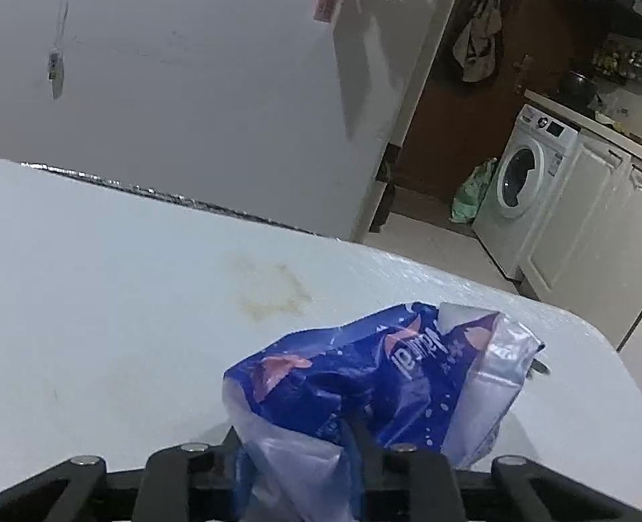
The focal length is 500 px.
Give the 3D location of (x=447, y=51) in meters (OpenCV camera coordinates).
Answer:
(0.727, -1.217, 2.650)

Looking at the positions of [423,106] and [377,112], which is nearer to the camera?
[377,112]

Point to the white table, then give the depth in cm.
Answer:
(33, 291), 19.7 cm

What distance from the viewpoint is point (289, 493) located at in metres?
0.123

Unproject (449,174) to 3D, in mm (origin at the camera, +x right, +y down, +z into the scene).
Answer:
(791, -538, 2992)

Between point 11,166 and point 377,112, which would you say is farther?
point 377,112

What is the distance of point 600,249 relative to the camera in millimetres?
1729

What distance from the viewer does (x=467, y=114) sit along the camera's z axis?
9.250 feet

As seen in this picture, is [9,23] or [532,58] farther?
[532,58]

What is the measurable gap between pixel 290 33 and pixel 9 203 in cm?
59.2

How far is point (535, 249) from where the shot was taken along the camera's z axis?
2.210 m

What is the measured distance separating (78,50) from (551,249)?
1999mm

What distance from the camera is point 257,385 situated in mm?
146

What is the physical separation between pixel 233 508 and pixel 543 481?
0.204ft

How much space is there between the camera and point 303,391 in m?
0.147

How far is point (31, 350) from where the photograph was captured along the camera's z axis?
0.554 ft

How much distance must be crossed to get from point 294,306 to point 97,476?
6.69 inches

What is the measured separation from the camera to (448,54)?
8.708 feet
